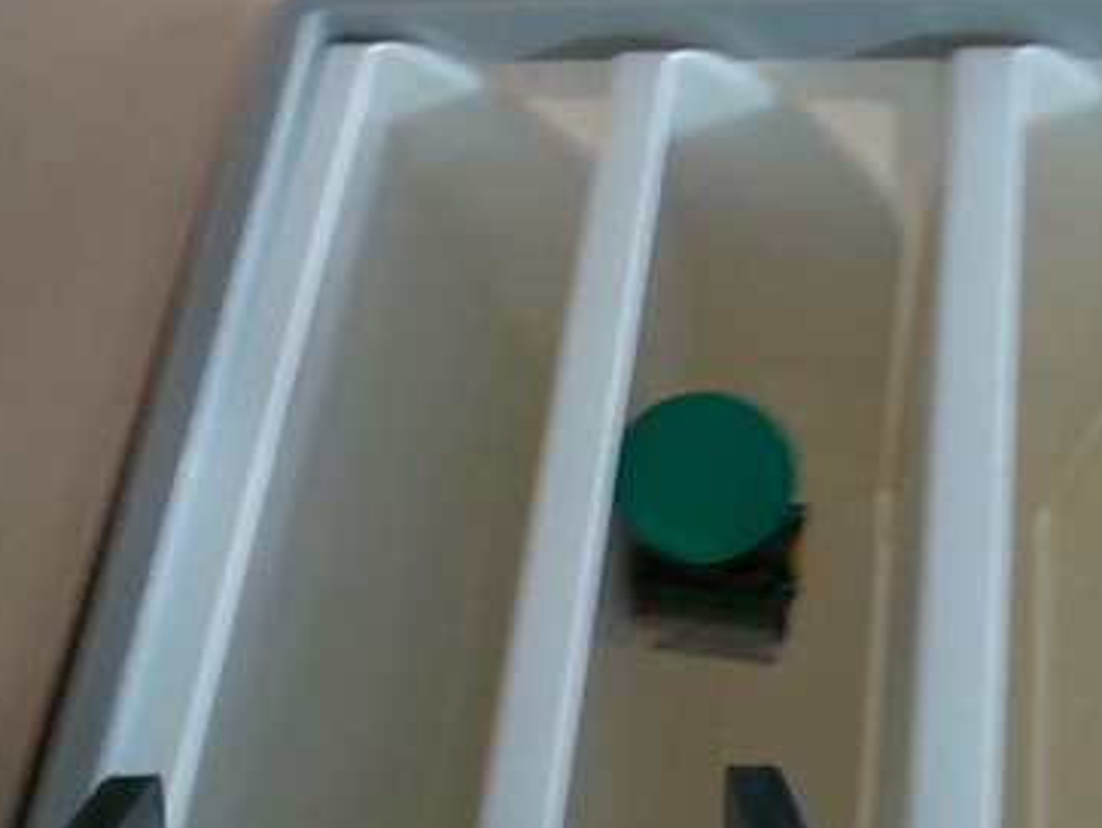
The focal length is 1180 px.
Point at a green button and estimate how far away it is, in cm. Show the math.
Location: (707, 464)
Edge pixels: (706, 394), (706, 561)
Span in pixels = 561 - 394 = 167 px
True span ~ 3.6 cm
Depth = focal length * true span / span in pixels = 1180 * 3.6 / 167 = 25.4 cm
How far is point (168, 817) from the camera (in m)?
0.201
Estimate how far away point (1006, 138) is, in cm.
23.2
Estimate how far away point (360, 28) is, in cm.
26.6
